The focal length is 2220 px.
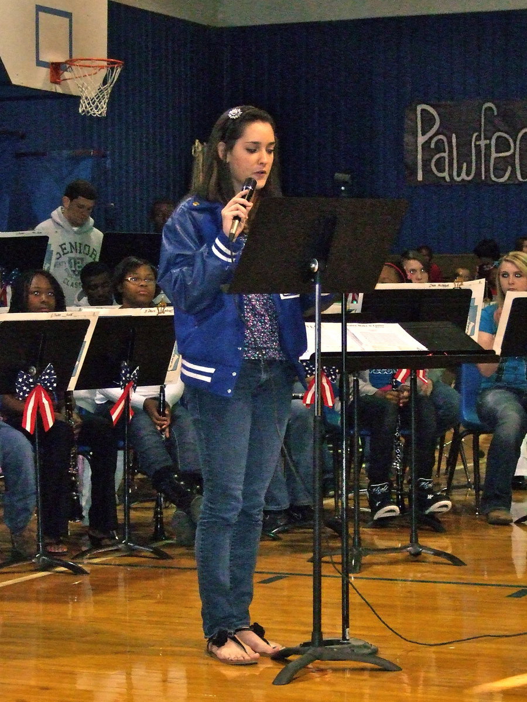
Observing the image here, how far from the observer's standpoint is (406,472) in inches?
514

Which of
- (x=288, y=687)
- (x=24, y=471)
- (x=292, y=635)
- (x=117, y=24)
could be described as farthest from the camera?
(x=117, y=24)

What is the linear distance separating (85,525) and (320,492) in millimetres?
5110

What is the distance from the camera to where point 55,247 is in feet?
49.9

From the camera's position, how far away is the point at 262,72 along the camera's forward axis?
2693 centimetres

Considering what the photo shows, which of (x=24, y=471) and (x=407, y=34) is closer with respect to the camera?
(x=24, y=471)

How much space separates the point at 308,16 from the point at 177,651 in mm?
20557

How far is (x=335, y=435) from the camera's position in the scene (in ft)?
33.7

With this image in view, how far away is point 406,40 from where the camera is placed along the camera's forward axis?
85.1 feet

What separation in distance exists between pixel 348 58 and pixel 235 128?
67.3ft

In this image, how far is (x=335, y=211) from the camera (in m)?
5.73

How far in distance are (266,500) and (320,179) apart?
1665 centimetres

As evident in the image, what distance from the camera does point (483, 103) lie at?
2545cm

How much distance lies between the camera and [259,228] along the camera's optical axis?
5.52m

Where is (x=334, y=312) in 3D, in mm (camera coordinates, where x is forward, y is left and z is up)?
(10500, -337, 184)

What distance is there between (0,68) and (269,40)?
12026mm

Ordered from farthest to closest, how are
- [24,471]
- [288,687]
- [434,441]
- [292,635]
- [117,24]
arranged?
[117,24], [434,441], [24,471], [292,635], [288,687]

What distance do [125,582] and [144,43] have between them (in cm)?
1596

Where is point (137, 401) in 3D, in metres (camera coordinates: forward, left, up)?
(10.11, 0.58, -0.23)

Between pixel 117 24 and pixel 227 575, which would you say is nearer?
pixel 227 575

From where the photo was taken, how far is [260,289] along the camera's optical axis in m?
5.63

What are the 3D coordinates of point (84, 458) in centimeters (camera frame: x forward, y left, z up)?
(1098, 89, -54)

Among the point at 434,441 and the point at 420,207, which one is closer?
the point at 434,441
